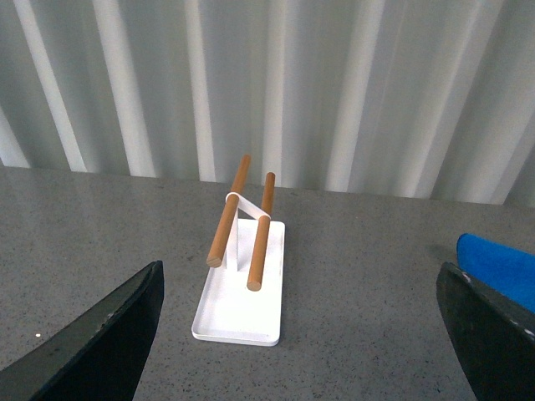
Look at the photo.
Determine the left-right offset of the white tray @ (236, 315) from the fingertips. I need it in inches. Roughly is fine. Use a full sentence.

The left-right offset of the white tray @ (236, 315) with respect to the end effector is 2 in to the left.

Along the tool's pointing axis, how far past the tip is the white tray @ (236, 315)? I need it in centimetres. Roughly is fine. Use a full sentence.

Only counting the approach direction, the white tray @ (236, 315) is forward of the fingertip plane by 22 cm.

